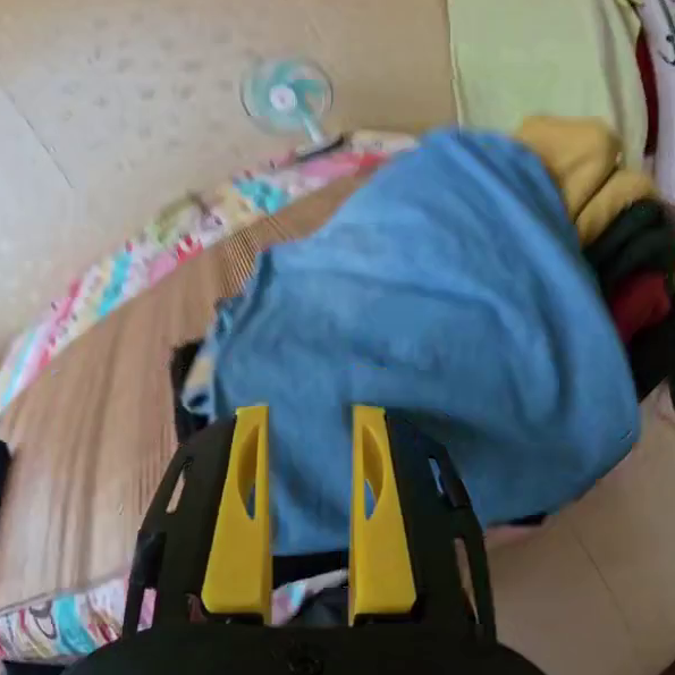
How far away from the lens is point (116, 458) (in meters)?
0.450

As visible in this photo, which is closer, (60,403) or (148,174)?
(60,403)

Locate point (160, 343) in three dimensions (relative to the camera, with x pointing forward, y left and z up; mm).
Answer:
(667, 404, 3)

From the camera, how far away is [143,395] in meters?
0.553

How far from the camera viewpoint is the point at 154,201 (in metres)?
1.508

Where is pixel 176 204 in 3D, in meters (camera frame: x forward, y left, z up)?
(1.400, 0.753, 0.685)

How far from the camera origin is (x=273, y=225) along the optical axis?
2.989 ft

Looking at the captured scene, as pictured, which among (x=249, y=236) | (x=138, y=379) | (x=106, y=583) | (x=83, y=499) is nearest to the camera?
(x=106, y=583)

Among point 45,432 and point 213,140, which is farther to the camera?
point 213,140

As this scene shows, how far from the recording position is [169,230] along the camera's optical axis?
1.262m

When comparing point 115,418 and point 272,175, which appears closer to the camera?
point 115,418

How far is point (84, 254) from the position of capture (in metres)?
1.457

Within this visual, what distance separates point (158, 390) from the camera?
54.7 cm

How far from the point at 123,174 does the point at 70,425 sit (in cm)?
142.3

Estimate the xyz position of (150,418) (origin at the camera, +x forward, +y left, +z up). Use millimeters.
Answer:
(500, 340, -132)

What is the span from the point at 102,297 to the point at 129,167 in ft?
2.603

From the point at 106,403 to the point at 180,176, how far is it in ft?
4.599

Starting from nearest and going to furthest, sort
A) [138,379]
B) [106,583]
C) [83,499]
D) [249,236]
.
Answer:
[106,583] → [83,499] → [138,379] → [249,236]

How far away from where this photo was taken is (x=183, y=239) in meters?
1.164

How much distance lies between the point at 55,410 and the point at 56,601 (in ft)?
1.877

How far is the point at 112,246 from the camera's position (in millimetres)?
1515

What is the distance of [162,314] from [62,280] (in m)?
1.375

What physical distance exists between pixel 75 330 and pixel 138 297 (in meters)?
0.380
